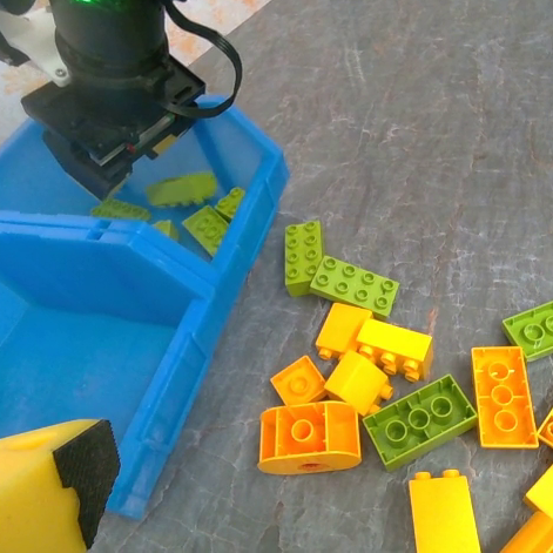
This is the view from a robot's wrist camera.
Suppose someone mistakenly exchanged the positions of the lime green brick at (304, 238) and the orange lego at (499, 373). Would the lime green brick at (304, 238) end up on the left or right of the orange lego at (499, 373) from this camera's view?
right
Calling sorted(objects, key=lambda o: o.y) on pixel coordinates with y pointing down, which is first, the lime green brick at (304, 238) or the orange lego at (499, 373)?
the lime green brick
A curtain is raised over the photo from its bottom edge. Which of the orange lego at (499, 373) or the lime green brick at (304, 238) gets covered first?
the orange lego
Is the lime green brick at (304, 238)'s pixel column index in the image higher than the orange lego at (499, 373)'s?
no
